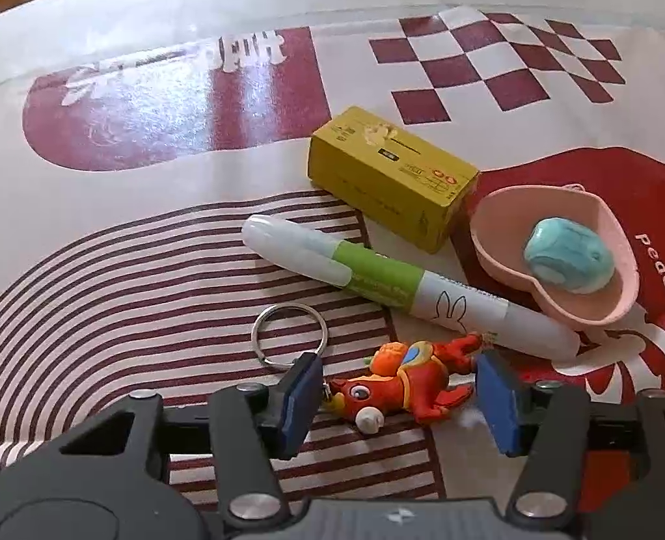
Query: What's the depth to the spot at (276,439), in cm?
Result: Close to 9.8 cm.
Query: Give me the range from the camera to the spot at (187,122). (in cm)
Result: Estimated at 26.5 cm.
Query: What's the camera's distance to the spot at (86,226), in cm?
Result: It's 22.2 cm away.
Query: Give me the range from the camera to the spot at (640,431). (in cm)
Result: Close to 7.5 cm.
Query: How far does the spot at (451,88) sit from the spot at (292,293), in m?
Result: approx 0.171 m
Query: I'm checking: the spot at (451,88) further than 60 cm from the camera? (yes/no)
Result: No
